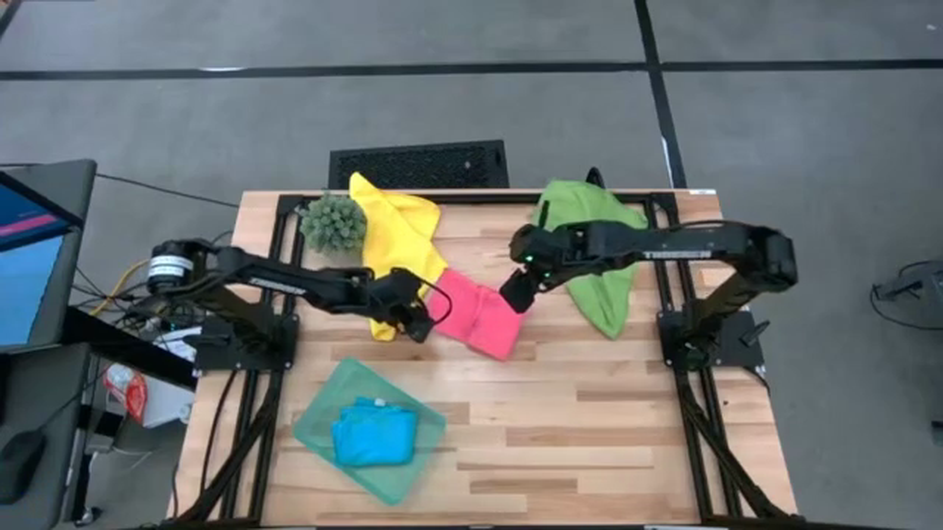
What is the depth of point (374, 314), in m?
0.891
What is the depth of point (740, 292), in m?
0.753
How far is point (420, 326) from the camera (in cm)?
90.7
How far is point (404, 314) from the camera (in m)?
0.942
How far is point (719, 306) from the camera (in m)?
0.815
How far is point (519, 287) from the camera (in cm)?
83.8
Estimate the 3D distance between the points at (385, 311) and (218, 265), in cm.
30.9
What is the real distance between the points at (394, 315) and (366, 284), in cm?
11.1
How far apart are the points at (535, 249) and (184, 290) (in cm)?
51.8
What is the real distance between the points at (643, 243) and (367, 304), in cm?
46.7
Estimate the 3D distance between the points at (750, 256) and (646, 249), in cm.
13.6
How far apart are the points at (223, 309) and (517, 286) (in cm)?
51.0
